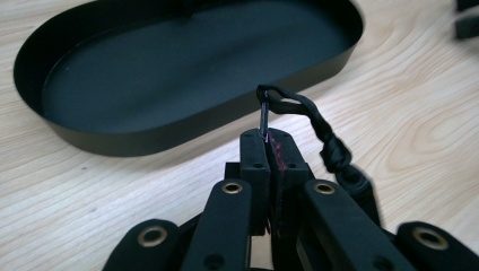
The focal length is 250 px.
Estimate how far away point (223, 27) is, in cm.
25.3
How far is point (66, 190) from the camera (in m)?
0.154
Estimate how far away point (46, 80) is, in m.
0.196
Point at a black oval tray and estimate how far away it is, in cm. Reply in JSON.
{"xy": [138, 71], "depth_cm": 21.0}
